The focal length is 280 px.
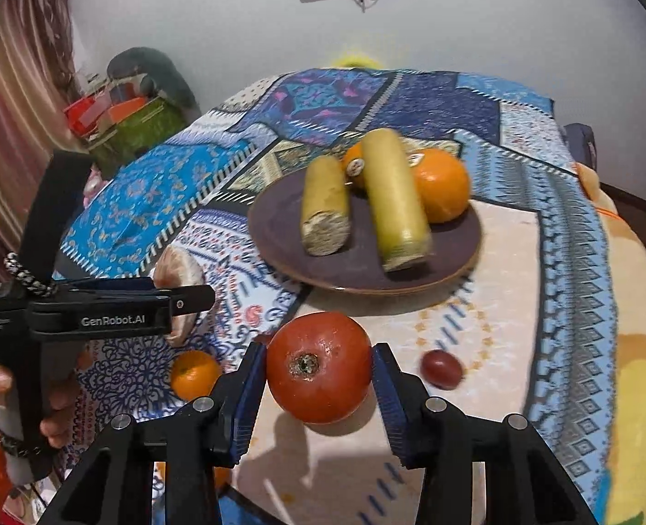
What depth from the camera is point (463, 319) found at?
0.551 feet

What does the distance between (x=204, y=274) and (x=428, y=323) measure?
18.2 cm

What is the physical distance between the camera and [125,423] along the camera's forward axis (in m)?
0.057

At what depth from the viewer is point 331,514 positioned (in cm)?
10.0

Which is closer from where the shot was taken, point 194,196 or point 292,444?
point 292,444

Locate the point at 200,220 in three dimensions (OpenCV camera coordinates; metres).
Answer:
(-0.130, -0.046, 0.281)

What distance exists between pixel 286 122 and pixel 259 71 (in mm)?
1080

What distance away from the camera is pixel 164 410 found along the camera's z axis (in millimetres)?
148

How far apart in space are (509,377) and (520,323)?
0.041 m

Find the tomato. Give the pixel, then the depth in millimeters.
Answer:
(319,367), 102 millimeters

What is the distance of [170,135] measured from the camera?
130.6 centimetres

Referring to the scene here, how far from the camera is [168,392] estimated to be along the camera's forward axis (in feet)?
0.519

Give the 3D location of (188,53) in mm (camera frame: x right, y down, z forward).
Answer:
(-686, -1119, 1063)

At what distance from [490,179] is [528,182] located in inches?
2.09

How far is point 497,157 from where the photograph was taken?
296 millimetres

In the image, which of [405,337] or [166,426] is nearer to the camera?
[166,426]

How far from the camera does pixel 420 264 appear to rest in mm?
190

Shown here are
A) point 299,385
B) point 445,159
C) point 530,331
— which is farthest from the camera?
point 445,159
